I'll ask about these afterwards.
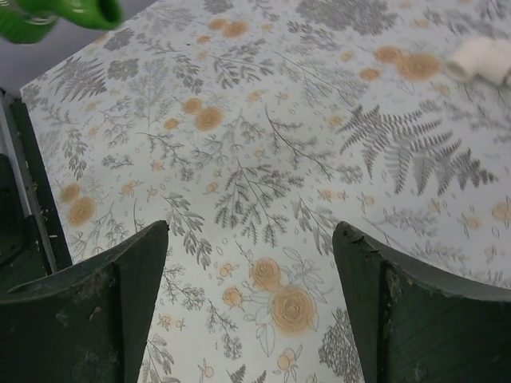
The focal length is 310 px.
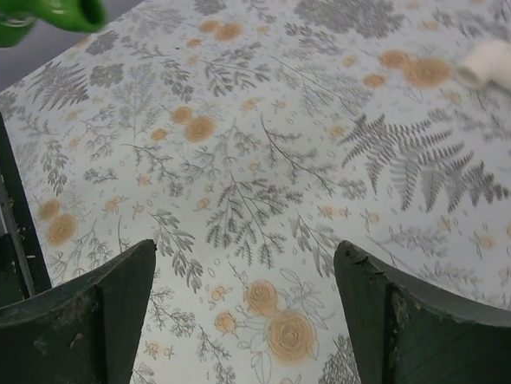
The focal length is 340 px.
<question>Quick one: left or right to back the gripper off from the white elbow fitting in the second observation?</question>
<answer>left</answer>
